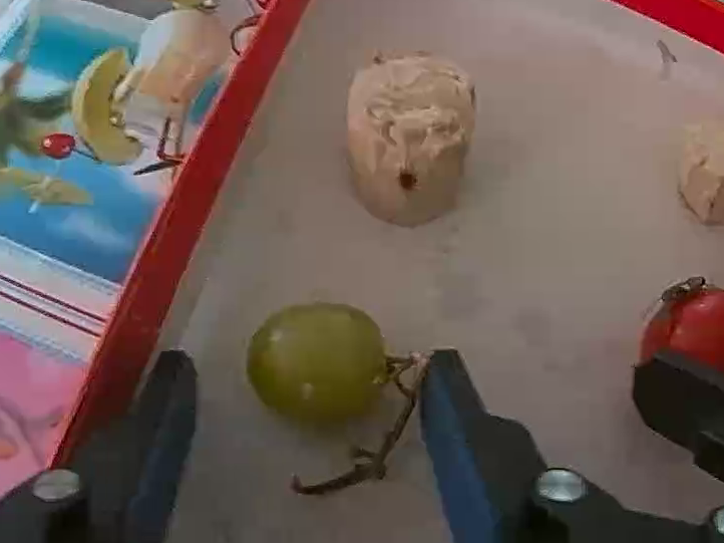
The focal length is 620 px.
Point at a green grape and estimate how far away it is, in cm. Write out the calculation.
Pixel: (316, 360)
Opposite edges: (248, 364), (386, 364)
Size in pixels = 386 - 248 = 138 px
Actual size ~ 2.7 cm
Distance = focal length * actual size / size in pixels = 620 * 2.7 / 138 = 12.1 cm
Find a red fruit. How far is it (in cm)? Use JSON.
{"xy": [701, 320], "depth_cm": 11.3}
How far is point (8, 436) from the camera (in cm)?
11.8
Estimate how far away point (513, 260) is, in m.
0.15
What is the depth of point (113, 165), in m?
0.15
